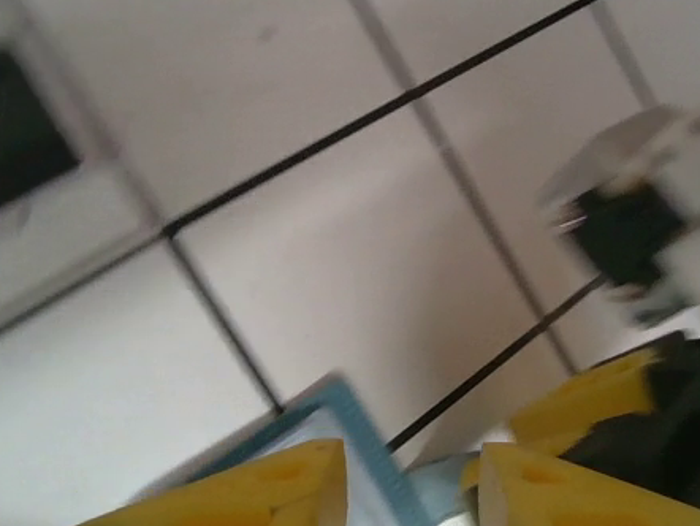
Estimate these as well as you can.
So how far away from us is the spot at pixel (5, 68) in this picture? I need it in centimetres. 18.5 cm
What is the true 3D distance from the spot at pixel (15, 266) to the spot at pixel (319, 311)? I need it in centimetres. 9.0 cm
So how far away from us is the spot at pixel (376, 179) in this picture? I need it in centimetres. 22.1 cm
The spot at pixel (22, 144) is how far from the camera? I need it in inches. 7.3 in
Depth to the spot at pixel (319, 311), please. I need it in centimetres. 21.1 cm
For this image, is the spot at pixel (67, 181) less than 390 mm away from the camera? yes
